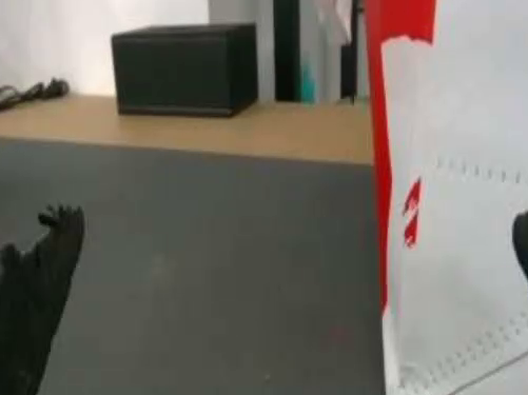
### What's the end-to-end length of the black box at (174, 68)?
22.4 cm

